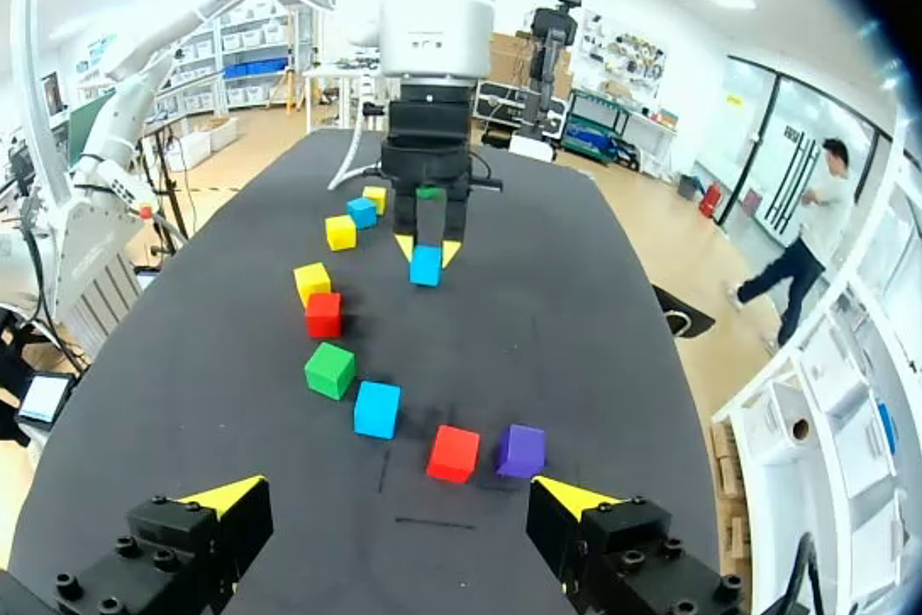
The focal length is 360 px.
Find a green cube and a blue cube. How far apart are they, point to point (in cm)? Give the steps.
Green cube: at (331, 368), depth ≈ 27.3 cm
Blue cube: at (377, 402), depth ≈ 25.7 cm
Gap in the image plane ≈ 4.4 cm
Depth gap = 27.3 − 25.7 = 1.6 cm
Total distance = √(gap in the image plane² + depth gap²) = √(4.4² + 1.6²) = 4.7 cm
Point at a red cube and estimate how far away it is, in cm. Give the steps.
Position in the image: (456, 449)
Opposite edges: (432, 449), (476, 460)
Size in pixels = √((476 − 432)² + (460 − 449)²) = 45 px
Actual size ≈ 3.1 cm
Distance = focal length × actual size ÷ size in pixels = 360 × 3.1 ÷ 45 = 24.8 cm
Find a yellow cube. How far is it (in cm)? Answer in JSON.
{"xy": [312, 280], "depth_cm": 33.6}
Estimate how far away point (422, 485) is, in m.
0.250
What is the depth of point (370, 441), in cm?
26.9
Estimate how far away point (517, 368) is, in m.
0.324
